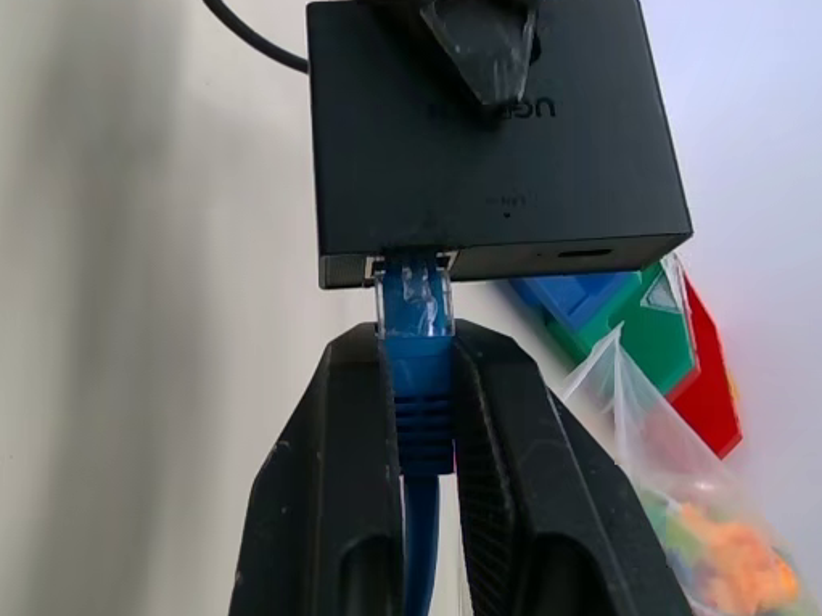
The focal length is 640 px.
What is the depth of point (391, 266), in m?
0.098
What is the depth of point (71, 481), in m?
0.166
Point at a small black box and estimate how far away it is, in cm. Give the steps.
Location: (567, 187)
Endpoints: (314, 146), (669, 128)
Size in pixels = √((669 - 314)² + (146 - 128)²) = 355 px
Physical size ≈ 6.0 cm
Depth = focal length × physical size / size in pixels = 640 × 6.0 / 355 = 10.8 cm
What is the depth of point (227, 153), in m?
0.269
